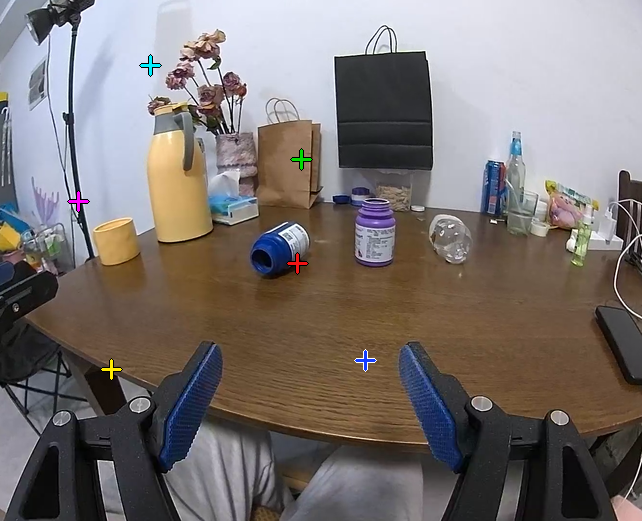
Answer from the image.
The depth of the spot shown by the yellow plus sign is 9.6 inches.
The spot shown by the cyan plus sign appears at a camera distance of 34.5 inches.
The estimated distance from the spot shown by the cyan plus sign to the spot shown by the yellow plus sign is 48.0 inches.
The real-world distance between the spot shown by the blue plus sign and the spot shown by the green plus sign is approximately 27.1 inches.
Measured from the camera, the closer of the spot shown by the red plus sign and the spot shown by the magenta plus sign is the spot shown by the red plus sign.
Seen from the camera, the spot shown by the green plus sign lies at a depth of 32.5 inches.
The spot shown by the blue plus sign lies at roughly 10.5 inches from the camera.
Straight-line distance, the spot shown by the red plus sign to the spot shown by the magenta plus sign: 36.7 inches.
